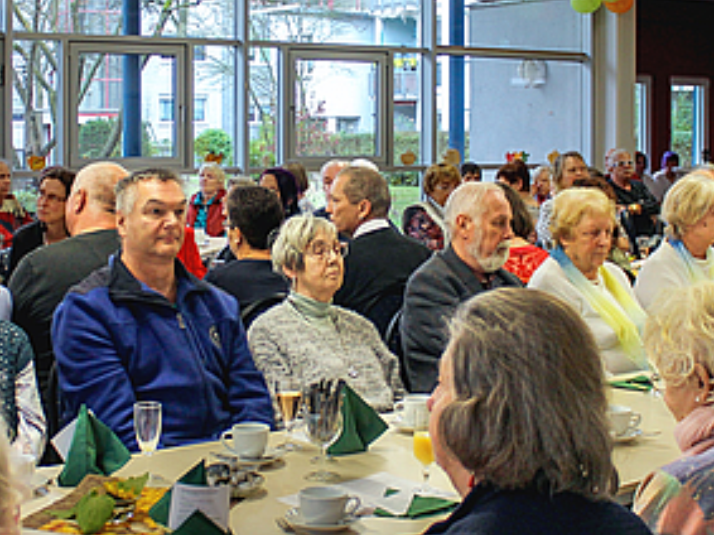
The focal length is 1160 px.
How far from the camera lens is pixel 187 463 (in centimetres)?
287

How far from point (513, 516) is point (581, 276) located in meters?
2.94

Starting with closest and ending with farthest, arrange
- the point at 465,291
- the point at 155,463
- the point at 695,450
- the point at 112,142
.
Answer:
1. the point at 695,450
2. the point at 155,463
3. the point at 465,291
4. the point at 112,142

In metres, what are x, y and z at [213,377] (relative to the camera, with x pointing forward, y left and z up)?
(3.55, 0.44, -0.34)

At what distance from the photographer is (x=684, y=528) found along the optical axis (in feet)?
6.46

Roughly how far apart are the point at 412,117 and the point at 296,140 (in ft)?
5.16

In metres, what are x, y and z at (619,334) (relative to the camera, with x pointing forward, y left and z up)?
(4.41, -0.98, -0.25)

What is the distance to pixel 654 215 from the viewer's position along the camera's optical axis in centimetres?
1156

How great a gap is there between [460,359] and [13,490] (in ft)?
2.14

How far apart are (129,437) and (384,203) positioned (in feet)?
8.34

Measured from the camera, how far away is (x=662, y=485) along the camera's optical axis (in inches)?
80.1

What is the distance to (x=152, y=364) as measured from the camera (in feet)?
11.3

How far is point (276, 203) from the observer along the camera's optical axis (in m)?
4.59

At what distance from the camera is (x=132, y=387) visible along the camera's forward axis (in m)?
3.41

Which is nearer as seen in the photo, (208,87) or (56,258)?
(56,258)

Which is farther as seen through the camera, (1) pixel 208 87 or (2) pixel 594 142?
(2) pixel 594 142

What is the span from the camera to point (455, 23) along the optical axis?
12770 millimetres

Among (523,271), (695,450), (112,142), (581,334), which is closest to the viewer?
(581,334)

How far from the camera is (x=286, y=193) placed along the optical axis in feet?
27.3

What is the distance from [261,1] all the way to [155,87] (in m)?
1.40

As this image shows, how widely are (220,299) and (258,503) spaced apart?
1219 mm

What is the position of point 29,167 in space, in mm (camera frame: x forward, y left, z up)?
(10105, 2895, 879)

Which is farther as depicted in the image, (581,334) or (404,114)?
(404,114)
